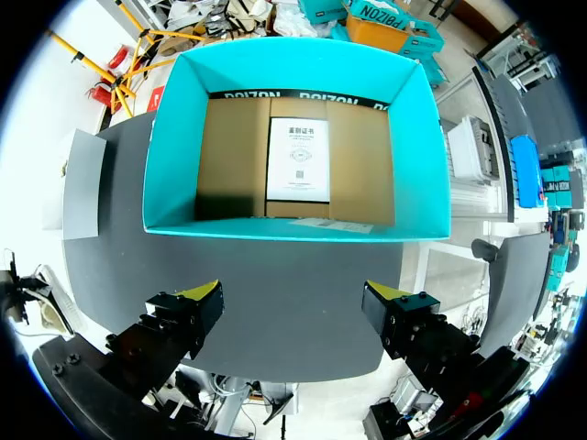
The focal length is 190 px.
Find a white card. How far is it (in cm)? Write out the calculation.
Position in the image: (297, 159)
Edge pixels: (268, 159), (328, 161)
Size in pixels = sqrt((328 - 268)**2 + (161 - 159)**2) = 60 px
Actual size ~ 11.2 cm
Distance = focal length * actual size / size in pixels = 190 * 11.2 / 60 = 35.5 cm
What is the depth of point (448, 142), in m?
0.45
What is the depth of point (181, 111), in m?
0.24
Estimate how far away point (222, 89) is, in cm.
30.5
